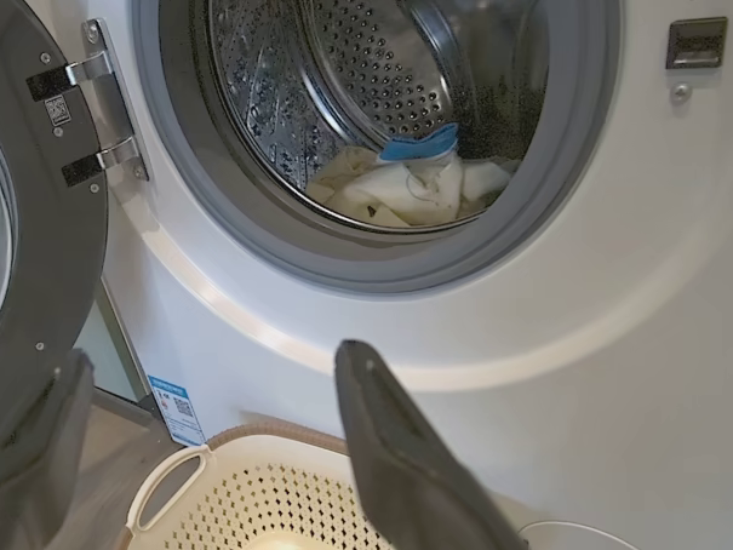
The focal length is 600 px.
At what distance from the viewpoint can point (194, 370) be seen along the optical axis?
621mm

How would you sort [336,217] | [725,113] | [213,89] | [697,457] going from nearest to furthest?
[725,113] < [697,457] < [213,89] < [336,217]

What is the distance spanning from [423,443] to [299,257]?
401mm

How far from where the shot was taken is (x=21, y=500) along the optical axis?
0.067m

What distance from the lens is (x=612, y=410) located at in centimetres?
40.9

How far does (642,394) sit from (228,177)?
33.0 cm

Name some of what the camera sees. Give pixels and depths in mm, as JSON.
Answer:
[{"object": "latch socket", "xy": [696, 41], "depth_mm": 301}]

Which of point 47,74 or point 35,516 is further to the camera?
point 47,74

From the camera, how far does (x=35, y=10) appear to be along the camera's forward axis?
42.8cm

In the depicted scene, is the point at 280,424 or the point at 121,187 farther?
the point at 280,424

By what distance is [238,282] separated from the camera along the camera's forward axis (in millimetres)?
527

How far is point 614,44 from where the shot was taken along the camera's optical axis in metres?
0.316

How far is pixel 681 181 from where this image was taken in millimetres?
335

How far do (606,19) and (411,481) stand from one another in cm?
28.9

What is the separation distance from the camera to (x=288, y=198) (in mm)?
542

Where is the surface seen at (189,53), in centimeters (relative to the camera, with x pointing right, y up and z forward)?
(-14.0, 17.9, 46.1)

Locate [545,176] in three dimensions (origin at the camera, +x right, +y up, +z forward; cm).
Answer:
(9.6, 5.5, 36.3)

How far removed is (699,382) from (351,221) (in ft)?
0.934
